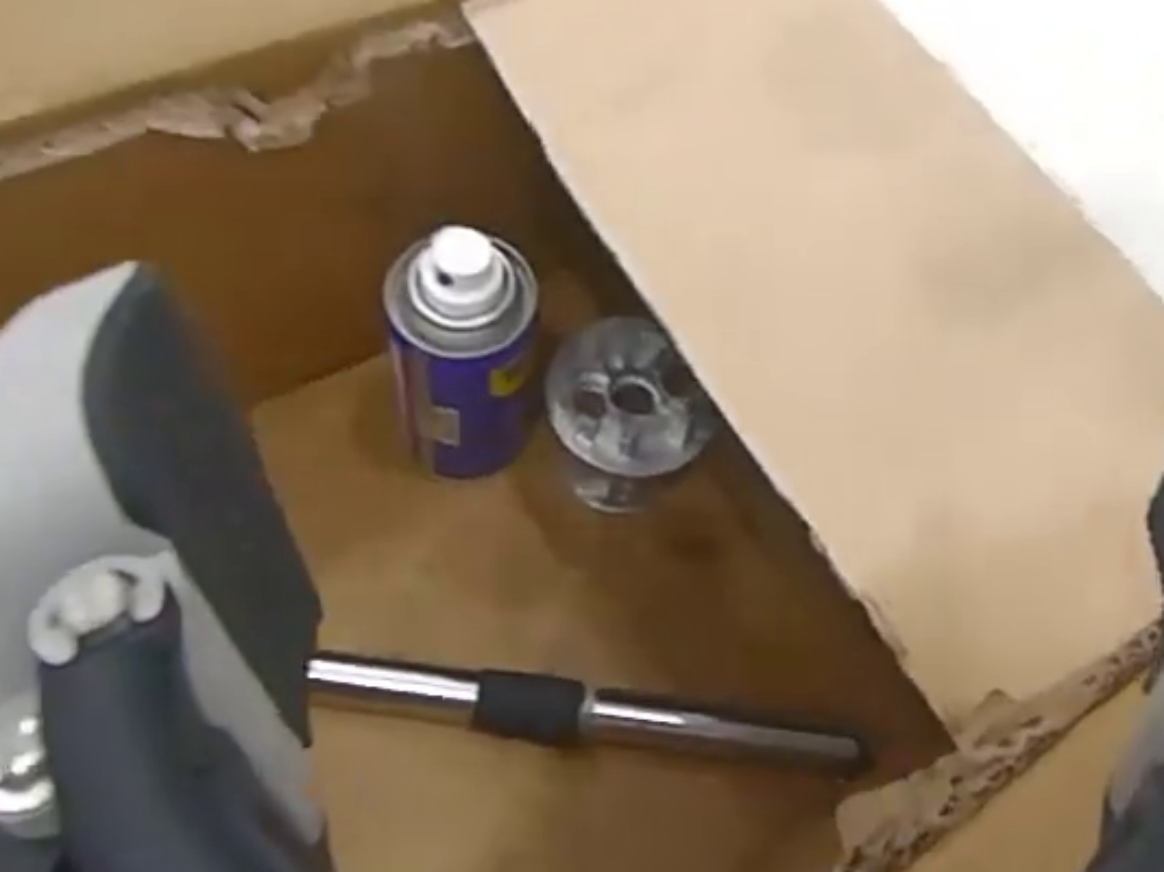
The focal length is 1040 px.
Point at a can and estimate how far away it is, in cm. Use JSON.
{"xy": [465, 362], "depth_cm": 29.8}
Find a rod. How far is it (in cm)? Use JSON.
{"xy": [585, 711], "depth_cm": 31.8}
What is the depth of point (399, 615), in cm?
34.2
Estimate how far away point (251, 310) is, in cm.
32.4
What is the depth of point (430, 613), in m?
0.345
